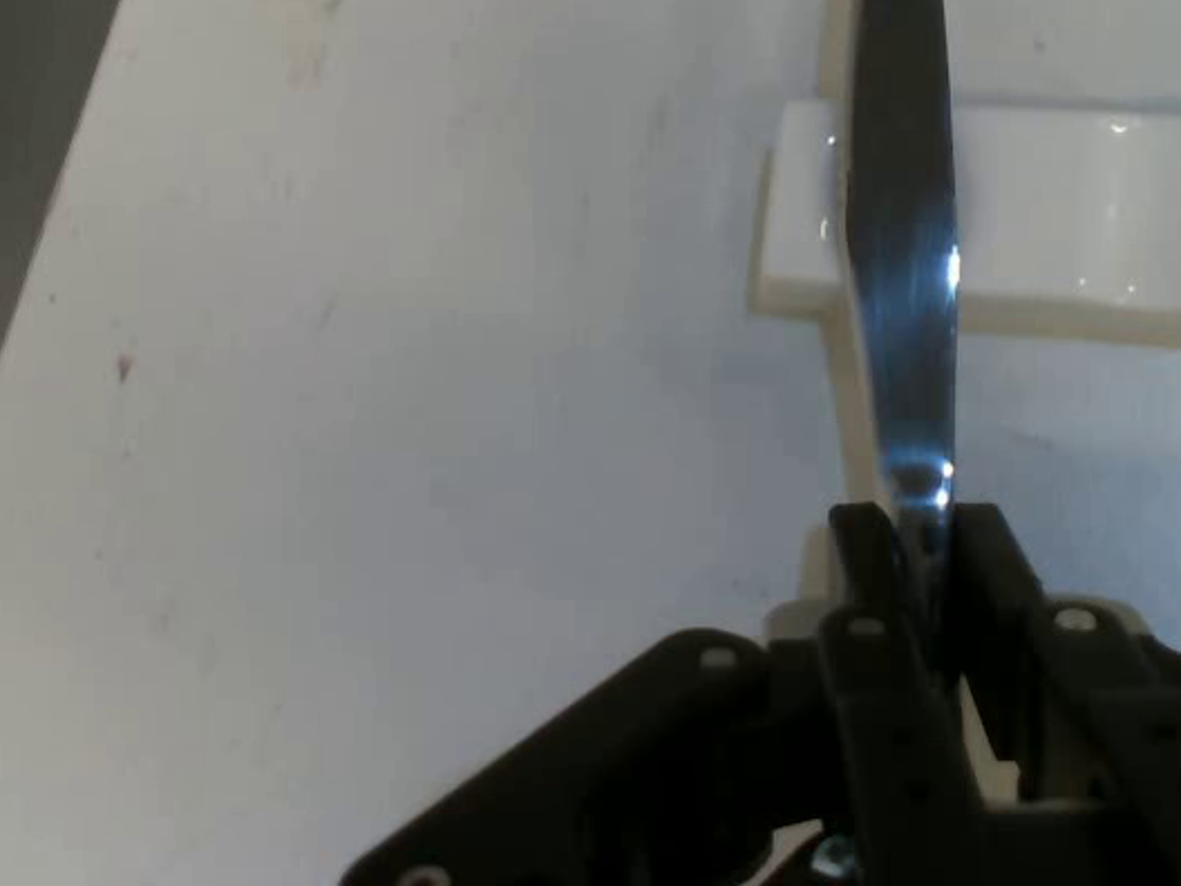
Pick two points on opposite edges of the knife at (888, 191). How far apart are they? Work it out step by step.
Real span: about 1.4 cm
Edge pixels: (847, 193), (956, 188)
Span in pixels = sqrt((956 - 847)^2 + (193 - 188)^2) = 109 px
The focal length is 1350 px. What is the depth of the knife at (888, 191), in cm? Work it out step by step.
Depth = focal length * real span / span in pixels = 1350 * 1.4 / 109 = 17.3 cm
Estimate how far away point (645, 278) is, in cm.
23.7
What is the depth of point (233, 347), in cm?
24.7
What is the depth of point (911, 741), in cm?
10.9
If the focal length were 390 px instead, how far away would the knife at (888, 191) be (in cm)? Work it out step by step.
Depth = focal length * real span / span in pixels = 390 * 1.4 / 109 = 5.0 cm
